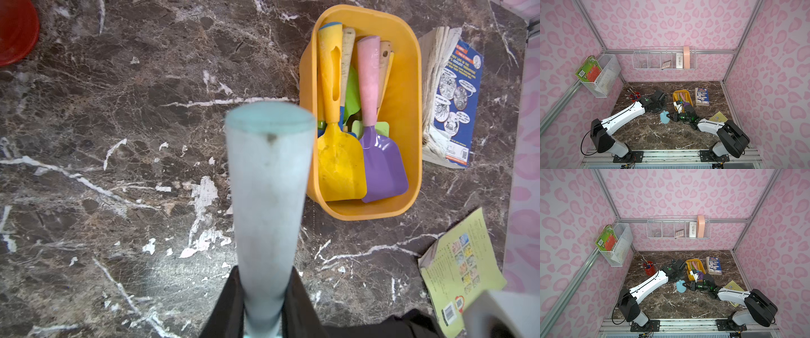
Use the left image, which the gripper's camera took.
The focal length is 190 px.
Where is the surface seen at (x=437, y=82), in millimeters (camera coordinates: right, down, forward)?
(283, -131, 307)

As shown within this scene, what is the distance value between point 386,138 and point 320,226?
15.5 centimetres

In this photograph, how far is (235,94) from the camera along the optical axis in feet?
0.86

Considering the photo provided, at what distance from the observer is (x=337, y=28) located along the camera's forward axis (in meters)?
0.20

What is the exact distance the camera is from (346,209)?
0.820ft

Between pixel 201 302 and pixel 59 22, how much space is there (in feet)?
1.18

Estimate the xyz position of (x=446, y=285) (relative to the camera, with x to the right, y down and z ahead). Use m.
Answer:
(0.346, 0.208, 0.357)

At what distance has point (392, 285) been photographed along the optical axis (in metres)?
0.33

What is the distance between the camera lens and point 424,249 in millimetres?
350

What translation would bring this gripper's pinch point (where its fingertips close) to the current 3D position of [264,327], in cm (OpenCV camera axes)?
(0.0, 1.4, -1.3)

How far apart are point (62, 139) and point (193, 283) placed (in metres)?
0.22

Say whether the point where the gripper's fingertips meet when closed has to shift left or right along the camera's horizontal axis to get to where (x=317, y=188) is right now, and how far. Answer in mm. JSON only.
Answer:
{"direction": "right", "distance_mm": 63}

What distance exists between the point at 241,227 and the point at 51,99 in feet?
0.96

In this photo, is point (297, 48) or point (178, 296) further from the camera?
point (297, 48)

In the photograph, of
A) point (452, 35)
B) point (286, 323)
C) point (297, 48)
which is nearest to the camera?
point (286, 323)

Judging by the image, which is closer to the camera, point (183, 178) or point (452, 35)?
point (183, 178)

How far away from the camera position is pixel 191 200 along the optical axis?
9.82 inches

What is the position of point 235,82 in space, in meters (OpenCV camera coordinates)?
(-0.038, -0.112, 0.263)

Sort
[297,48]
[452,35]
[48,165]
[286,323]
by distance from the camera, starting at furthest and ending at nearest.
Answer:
[452,35] → [297,48] → [48,165] → [286,323]

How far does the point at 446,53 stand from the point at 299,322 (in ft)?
1.43

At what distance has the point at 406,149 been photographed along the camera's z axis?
0.907 ft

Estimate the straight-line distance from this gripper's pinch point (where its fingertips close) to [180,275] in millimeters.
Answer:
203

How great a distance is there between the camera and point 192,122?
24.9 centimetres

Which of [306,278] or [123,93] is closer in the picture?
[123,93]

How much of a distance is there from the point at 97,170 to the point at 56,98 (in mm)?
86

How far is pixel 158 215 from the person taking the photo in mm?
240

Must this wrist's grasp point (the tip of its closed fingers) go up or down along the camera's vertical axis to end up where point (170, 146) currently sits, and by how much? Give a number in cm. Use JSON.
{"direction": "up", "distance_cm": 7.6}
